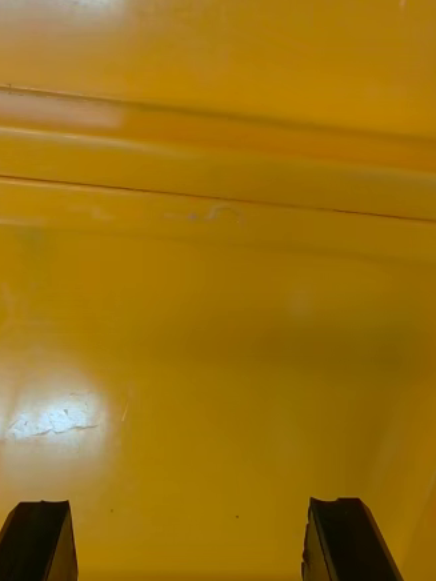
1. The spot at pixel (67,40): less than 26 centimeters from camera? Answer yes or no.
Yes
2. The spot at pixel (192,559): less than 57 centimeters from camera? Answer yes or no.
Yes
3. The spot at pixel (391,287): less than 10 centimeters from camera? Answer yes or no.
No
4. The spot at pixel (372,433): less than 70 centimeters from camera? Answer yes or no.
Yes
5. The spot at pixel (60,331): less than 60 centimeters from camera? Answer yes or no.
Yes
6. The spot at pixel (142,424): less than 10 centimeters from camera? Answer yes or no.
No
